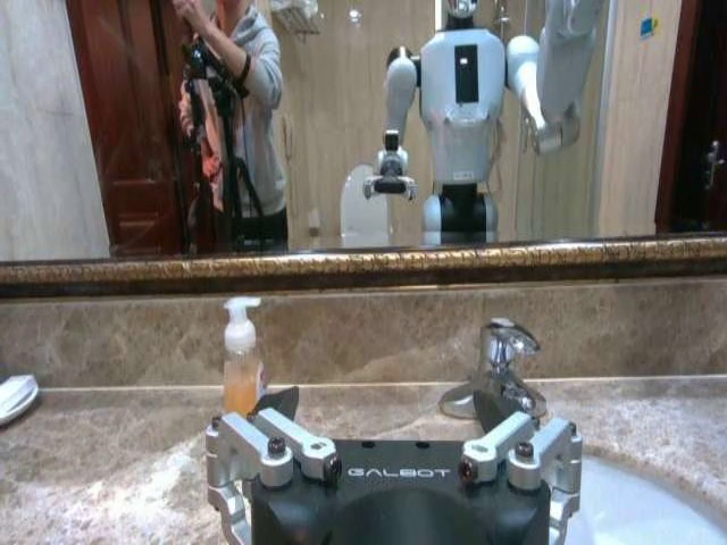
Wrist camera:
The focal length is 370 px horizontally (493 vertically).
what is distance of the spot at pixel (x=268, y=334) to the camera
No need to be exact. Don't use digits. Fifty-three centimetres
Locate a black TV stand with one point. Not in this picture
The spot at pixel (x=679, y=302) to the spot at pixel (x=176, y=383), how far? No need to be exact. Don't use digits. Seventy-two centimetres
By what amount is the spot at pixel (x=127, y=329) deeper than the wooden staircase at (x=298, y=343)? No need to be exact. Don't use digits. Can't see any wooden staircase
